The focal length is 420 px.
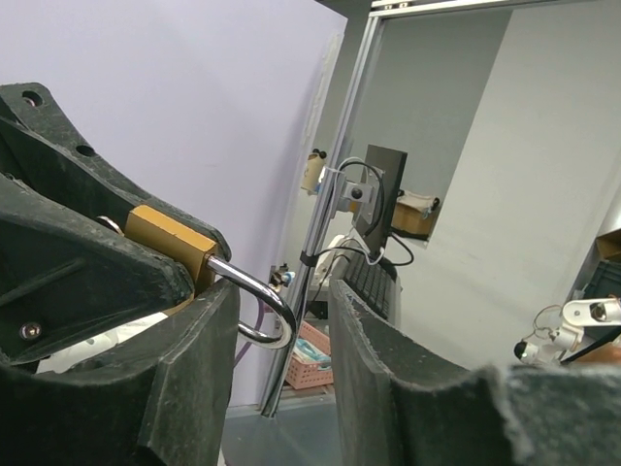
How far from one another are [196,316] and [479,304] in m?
2.603

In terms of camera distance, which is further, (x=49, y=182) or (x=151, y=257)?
(x=49, y=182)

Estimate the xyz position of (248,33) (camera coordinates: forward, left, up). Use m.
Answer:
(0.809, 0.119, 0.385)

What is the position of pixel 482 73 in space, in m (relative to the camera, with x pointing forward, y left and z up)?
(2.607, -1.054, 0.978)

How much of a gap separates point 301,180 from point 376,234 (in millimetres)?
258

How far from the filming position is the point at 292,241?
104.6 centimetres

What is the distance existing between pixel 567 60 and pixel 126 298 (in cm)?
264.2

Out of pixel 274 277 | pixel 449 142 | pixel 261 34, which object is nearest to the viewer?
pixel 261 34

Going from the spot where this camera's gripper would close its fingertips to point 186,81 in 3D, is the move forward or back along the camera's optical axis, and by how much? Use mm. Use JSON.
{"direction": "forward", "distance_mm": 620}

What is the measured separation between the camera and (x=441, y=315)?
8.741 ft

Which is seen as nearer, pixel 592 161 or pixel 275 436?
pixel 275 436

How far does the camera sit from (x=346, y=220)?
0.947 meters

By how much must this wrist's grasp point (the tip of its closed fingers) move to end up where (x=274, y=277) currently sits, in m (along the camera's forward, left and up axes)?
(0.890, 0.081, -0.091)

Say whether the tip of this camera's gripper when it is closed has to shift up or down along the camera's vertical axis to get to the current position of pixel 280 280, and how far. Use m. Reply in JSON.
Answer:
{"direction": "down", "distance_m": 0.099}

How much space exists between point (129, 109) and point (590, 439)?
0.809m

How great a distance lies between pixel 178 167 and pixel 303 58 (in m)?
0.352

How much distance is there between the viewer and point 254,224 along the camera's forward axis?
0.958m

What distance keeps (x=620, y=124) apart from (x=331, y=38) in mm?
1753

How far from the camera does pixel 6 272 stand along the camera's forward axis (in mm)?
147

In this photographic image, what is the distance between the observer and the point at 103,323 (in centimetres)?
14.0

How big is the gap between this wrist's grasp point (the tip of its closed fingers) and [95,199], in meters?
0.077

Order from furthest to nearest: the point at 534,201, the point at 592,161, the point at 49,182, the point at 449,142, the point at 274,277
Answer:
the point at 449,142, the point at 534,201, the point at 592,161, the point at 274,277, the point at 49,182

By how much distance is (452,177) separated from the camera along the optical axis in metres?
2.718

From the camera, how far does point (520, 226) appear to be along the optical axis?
91.11 inches

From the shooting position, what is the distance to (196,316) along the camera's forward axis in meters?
0.102

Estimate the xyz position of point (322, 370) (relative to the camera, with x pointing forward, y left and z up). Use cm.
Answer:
(118.0, -3.3, -38.6)
